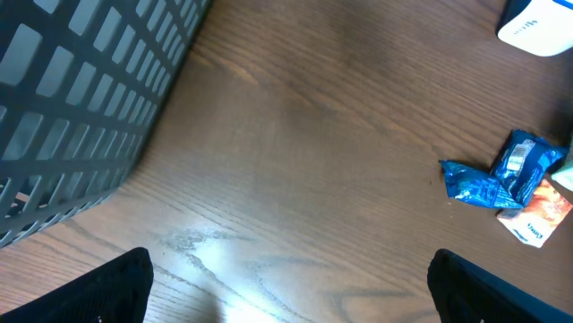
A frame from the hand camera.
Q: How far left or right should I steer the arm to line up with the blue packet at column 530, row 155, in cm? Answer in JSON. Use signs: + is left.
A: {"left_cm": -30.1}
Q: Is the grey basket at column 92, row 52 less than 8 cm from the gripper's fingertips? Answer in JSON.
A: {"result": false}
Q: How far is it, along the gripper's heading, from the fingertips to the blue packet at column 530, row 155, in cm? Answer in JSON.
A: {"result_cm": 25.4}
